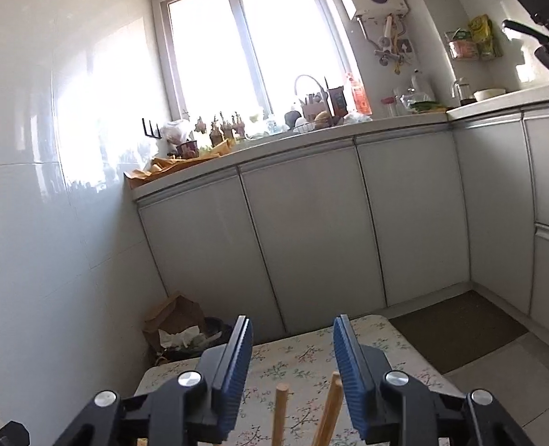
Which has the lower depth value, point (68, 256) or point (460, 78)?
When point (68, 256) and point (460, 78) are compared by distance to the camera, the closer is point (68, 256).
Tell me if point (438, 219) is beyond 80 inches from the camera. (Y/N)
N
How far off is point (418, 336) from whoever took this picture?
The distance between the camera and point (418, 336) comes out to 35.0 inches.
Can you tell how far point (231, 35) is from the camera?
Judging by eye, point (231, 35) is 58.7 inches from the camera.
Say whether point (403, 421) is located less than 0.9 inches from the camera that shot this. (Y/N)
N
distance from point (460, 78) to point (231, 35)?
Point (460, 78) and point (231, 35) are 51.3 inches apart.
